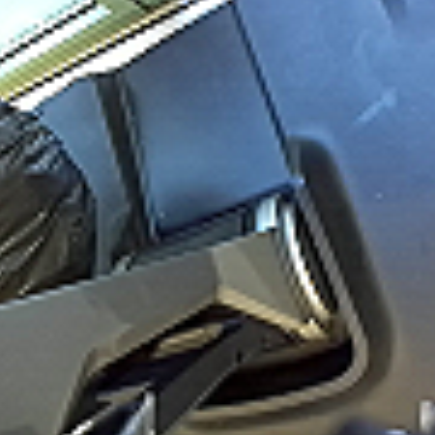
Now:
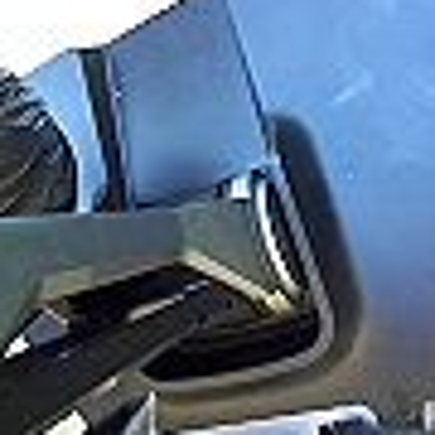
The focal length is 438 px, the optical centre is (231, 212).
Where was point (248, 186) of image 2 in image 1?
[276, 214]
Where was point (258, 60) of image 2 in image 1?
[277, 82]
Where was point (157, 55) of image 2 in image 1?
[172, 77]
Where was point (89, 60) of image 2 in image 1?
[103, 84]
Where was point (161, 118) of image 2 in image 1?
[180, 140]
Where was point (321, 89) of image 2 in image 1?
[342, 108]
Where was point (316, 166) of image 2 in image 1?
[341, 187]
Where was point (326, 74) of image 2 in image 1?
[347, 93]
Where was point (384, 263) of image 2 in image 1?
[415, 285]
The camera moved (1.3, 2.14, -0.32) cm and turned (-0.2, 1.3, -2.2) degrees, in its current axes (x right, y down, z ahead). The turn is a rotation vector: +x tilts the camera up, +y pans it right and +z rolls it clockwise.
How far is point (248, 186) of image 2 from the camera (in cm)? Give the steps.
Same point in image 1: (276, 214)
Lens distortion: small
Without the rotation = (276, 214) rotated by (0.2, -1.3, 2.2) degrees = (266, 214)
Disparity in y = 214 − 186 = 28 px
Pixels from centre = 214 − 212 = 2 px
Depth = (focal length × move down − pixels from centre × move ahead) / disparity = (438 × 2.14 − 2 × (-0.32)) / 28 = (937.32 − (-0.64)) / 28 = 937.96 / 28 = 33.5 cm
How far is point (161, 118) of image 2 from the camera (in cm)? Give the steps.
Same point in image 1: (180, 140)
Lens distortion: small
Without the rotation = (180, 140) rotated by (0.2, -1.3, 2.2) degrees = (173, 136)
Disparity in y = 136 − 118 = 18 px
Pixels from centre = 136 − 212 = -76 px
Depth = (focal length × move down − pixels from centre × move ahead) / disparity = (438 × 2.14 − (-76) × (-0.32)) / 18 = (937.32 − 24.32) / 18 = 913 / 18 = 50.7 cm
